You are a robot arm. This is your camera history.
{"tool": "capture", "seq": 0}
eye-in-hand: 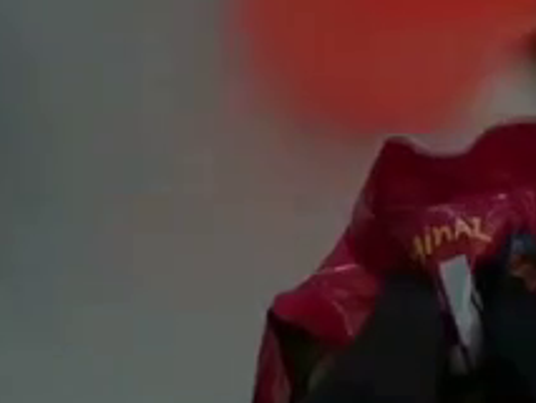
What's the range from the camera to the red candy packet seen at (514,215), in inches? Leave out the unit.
4
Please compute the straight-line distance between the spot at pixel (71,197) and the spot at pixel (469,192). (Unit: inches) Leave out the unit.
8
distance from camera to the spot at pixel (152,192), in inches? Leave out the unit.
11
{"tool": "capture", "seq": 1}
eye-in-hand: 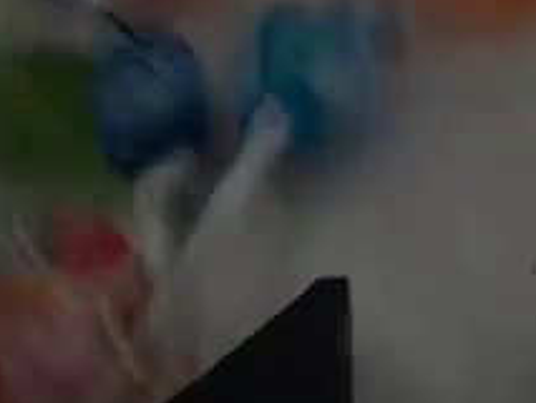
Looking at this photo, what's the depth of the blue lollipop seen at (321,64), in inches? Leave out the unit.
5
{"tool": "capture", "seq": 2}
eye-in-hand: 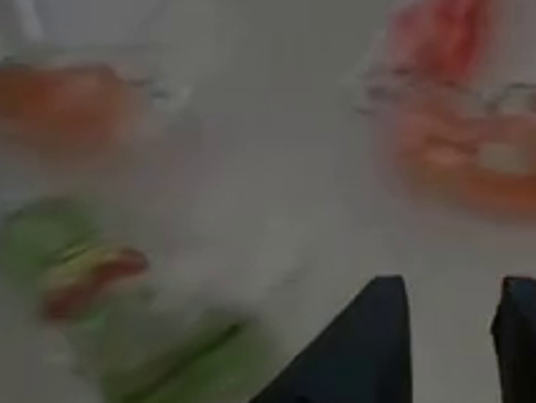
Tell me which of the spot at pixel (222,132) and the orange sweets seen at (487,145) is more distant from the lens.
spot at pixel (222,132)
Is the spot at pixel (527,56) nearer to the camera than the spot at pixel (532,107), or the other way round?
spot at pixel (532,107)
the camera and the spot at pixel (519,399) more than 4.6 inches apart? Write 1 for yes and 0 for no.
0
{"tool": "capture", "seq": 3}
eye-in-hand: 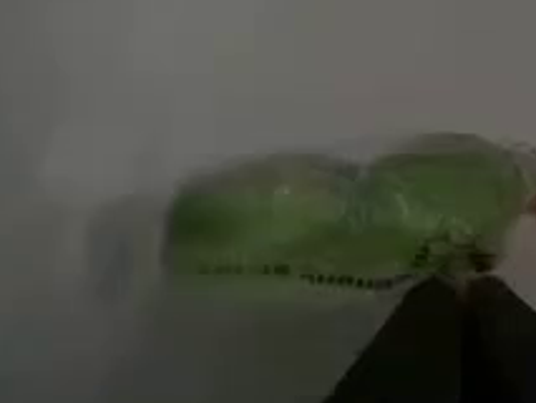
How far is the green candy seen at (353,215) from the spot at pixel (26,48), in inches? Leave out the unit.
2
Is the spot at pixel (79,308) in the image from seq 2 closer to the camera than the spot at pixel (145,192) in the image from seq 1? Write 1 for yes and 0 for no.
0
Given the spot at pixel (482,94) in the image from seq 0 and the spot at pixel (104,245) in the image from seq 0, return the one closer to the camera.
spot at pixel (104,245) in the image from seq 0
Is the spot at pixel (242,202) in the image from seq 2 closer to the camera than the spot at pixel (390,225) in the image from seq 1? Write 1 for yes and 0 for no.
0
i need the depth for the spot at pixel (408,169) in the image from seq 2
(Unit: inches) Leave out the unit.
8
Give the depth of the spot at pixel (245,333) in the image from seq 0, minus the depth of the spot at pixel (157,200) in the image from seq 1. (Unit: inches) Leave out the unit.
5
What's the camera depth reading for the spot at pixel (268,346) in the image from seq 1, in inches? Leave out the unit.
3
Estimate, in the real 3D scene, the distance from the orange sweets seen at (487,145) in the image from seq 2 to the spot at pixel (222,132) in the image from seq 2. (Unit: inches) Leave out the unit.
3
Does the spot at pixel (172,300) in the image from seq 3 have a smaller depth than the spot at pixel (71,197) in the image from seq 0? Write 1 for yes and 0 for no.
1
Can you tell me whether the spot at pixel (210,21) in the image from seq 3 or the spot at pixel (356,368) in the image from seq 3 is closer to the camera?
spot at pixel (356,368) in the image from seq 3
